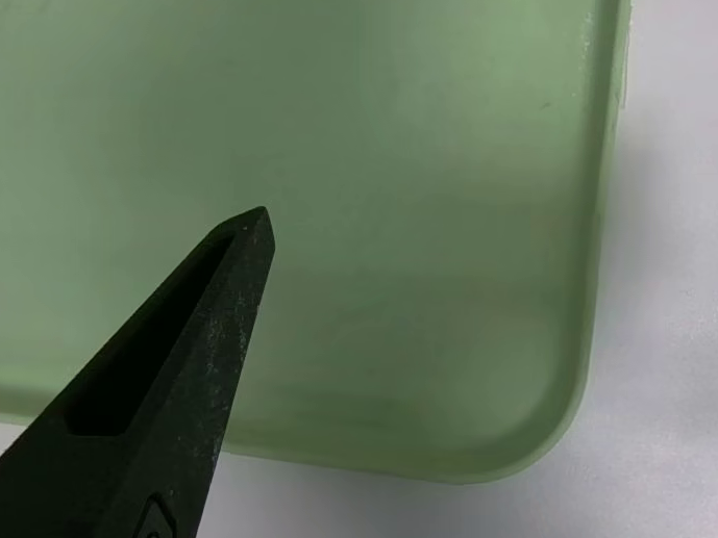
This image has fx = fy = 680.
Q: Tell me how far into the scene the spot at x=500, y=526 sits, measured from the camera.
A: About 196 mm.
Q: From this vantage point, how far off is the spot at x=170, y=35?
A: About 213 mm.
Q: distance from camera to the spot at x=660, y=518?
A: About 185 mm.
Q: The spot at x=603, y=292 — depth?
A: About 188 mm.
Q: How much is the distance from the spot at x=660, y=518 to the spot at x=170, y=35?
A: About 204 mm.
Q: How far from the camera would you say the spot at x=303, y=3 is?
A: About 203 mm.
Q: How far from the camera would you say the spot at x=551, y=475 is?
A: About 192 mm.
